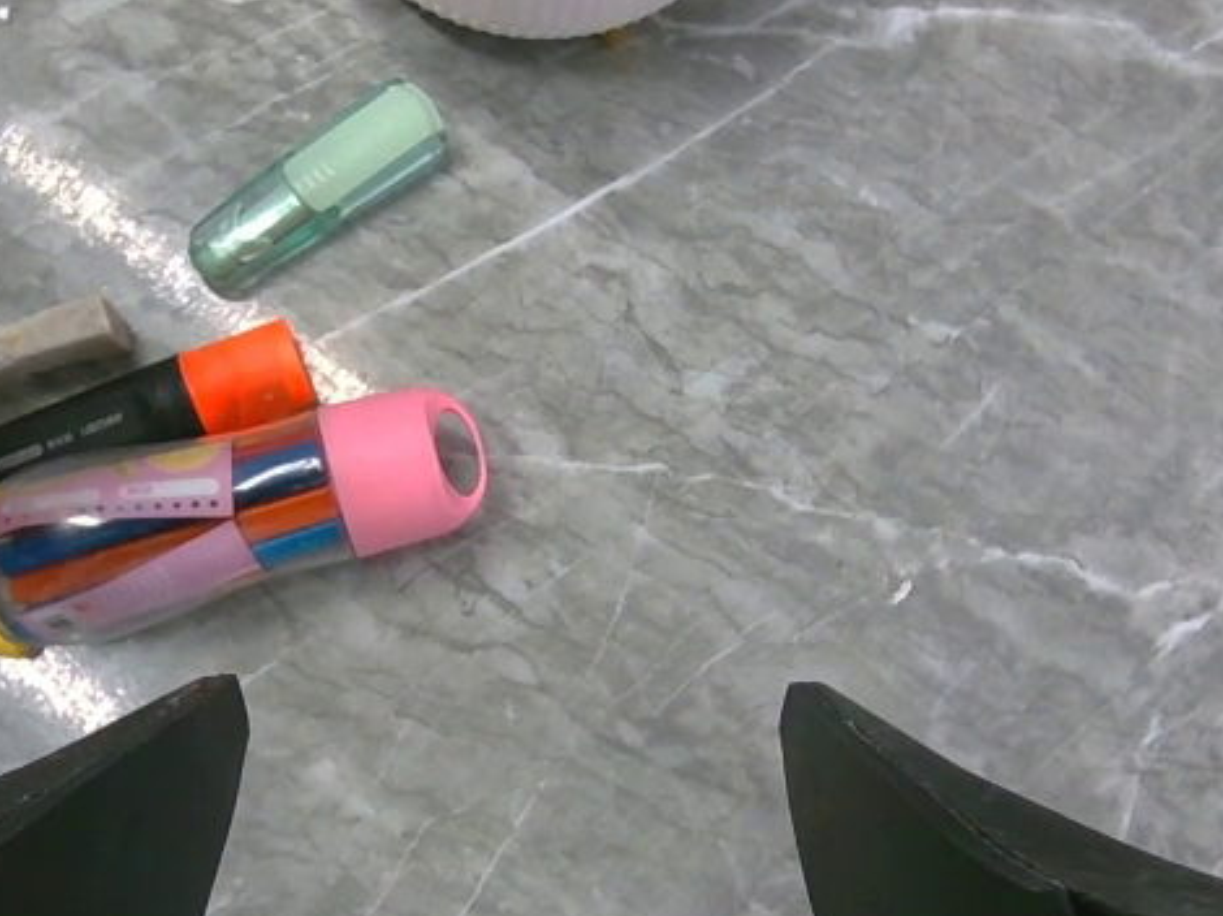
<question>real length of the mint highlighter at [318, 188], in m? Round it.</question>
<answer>0.09 m</answer>
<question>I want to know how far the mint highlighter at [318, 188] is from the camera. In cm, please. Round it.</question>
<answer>30 cm</answer>
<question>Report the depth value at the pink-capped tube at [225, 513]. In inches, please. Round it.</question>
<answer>10 in</answer>
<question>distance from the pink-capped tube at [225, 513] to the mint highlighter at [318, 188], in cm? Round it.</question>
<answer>11 cm</answer>
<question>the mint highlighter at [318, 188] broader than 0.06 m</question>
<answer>no</answer>
